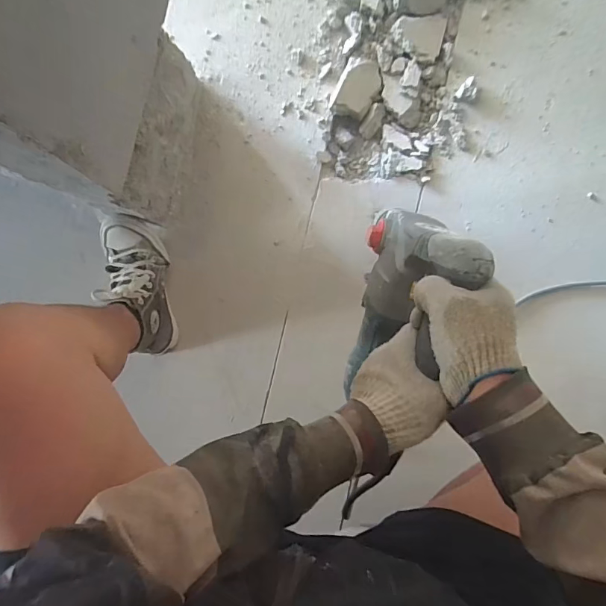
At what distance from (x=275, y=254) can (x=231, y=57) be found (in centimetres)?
39.8

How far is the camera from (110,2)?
47.5cm

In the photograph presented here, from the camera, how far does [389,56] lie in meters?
0.784

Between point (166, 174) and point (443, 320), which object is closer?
point (443, 320)

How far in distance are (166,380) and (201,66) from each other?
0.607 meters

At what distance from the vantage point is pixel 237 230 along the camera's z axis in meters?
0.777

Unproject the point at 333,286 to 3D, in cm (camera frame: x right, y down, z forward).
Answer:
(5.7, -2.9, 76.1)

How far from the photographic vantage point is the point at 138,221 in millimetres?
711

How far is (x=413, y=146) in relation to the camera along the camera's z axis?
0.779 m

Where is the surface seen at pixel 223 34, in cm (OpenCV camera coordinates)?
(-15.6, -52.5, 81.3)

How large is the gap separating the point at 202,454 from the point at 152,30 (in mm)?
564

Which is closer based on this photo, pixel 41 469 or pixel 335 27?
pixel 41 469

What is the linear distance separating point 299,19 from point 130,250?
21.78 inches

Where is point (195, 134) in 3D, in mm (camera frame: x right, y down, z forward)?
(-205, -323, 796)

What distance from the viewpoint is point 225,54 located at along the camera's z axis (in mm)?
810

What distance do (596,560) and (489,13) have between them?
90.9cm

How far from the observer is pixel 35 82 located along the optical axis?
1.302 feet

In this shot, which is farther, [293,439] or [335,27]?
[335,27]

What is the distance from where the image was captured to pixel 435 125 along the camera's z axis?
2.576ft

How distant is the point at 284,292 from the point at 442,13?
2.055 feet

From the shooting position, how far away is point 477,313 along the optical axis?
1.059 feet
